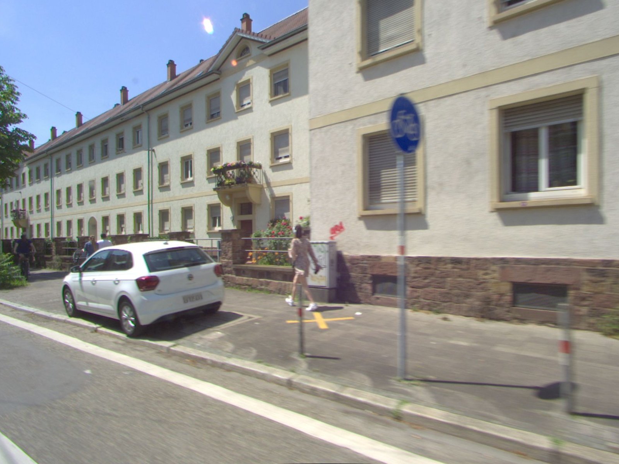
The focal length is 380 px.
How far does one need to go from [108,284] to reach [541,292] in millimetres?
7213

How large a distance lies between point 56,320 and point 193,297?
3530 millimetres

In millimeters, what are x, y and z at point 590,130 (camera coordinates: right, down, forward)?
(4101, -1415, 5391)

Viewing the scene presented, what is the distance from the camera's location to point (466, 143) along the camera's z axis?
658 centimetres

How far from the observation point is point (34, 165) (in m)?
43.9

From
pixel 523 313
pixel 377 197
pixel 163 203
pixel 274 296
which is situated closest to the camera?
pixel 523 313

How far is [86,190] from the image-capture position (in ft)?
112

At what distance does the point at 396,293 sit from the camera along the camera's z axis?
749 centimetres

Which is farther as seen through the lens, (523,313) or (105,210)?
(105,210)

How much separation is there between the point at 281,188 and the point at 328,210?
9.78 meters

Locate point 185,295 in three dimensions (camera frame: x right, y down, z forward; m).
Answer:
(-2.09, 1.04, 6.49)

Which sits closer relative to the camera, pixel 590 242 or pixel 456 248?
pixel 590 242

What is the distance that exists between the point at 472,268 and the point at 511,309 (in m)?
0.87

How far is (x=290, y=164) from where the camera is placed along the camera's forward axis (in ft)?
58.2

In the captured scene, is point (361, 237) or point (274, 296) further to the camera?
point (274, 296)

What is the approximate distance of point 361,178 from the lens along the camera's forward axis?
7.98 m

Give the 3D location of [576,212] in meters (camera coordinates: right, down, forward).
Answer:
(4.00, -0.27, 5.52)

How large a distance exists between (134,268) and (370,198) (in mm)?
4664

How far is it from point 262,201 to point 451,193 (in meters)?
13.2

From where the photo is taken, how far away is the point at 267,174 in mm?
18758

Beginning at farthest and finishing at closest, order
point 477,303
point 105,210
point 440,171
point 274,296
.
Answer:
point 105,210 → point 274,296 → point 440,171 → point 477,303

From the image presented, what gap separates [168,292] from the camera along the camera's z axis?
633 cm

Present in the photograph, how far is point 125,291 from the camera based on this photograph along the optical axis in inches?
250
